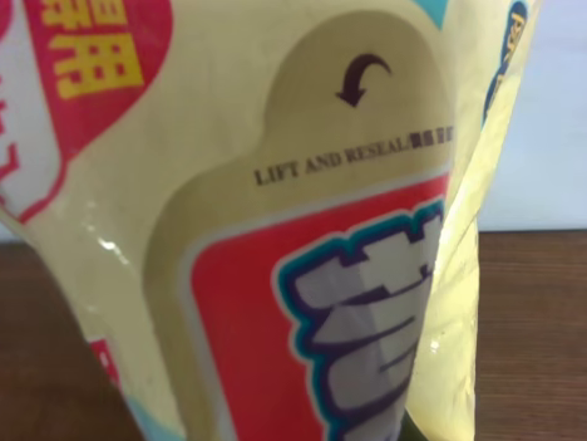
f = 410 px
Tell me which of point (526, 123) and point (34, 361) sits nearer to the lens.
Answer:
point (526, 123)
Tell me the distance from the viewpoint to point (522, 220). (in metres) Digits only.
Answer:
0.235
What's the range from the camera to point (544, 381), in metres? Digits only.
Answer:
0.199
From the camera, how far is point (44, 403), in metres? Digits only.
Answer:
0.256
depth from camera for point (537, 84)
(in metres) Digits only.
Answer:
0.162
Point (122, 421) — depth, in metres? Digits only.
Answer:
0.239
